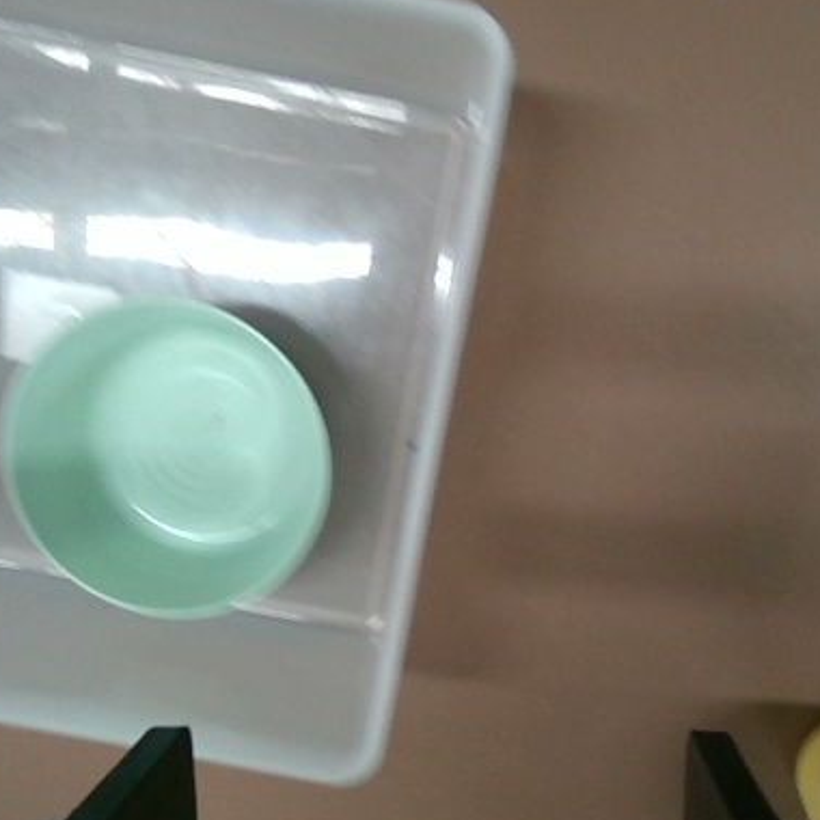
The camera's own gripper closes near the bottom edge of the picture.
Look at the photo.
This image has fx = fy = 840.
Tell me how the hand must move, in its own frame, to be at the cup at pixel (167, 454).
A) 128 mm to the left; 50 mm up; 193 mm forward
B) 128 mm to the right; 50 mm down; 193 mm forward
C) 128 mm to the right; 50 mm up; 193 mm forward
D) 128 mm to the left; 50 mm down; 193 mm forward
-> A) 128 mm to the left; 50 mm up; 193 mm forward
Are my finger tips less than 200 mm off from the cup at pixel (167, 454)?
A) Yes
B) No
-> B) No
